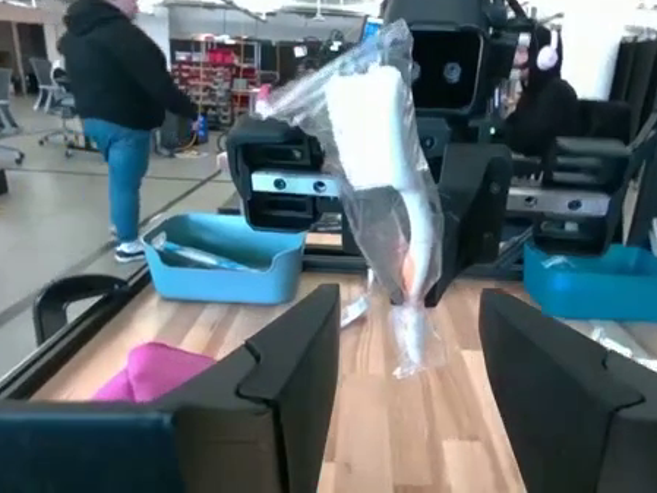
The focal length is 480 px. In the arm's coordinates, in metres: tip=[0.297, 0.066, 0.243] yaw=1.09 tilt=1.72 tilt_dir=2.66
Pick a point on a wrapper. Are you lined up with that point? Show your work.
Wrapper: at (347, 103)
Where the gripper would land if lowered straight down: (412, 316)
Error right in the image ≈ -0.015 m
Error up in the image ≈ -0.002 m
Image right, in the arm's axes = (cos(yaw), sin(yaw)) = (cos(1.09), sin(1.09)) = (0.462, 0.887)
Image up, in the arm's axes = (-sin(yaw), cos(yaw)) = (-0.887, 0.462)
Move = error right × image right + error up × image up = -0.015 × (0.462, 0.887) + (-0.002) × (-0.887, 0.462) = (-0.005, -0.014) m
Goal = tip + move = (0.297, 0.066) + (-0.005, -0.014) = (0.292, 0.052) m
Length of the move = √((-0.005)² + (-0.014)²) = 0.015 m
Lined up (within 0.02 m)? 0.015 < 0.02, so yes
